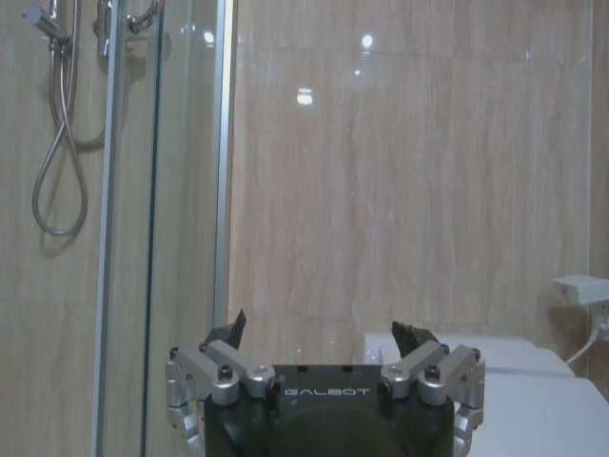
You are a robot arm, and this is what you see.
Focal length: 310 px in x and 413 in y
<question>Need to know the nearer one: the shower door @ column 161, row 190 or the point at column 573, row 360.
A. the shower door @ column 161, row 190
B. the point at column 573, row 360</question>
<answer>A. the shower door @ column 161, row 190</answer>
